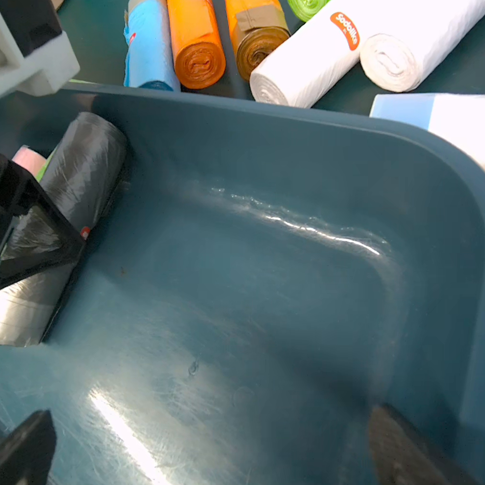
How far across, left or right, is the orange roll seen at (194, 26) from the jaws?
1.1 cm to the left
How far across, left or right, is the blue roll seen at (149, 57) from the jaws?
5.1 cm to the left
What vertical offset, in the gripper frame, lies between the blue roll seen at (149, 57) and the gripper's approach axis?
10.3 cm up
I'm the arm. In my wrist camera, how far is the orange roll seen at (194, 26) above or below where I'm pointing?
12.6 cm up
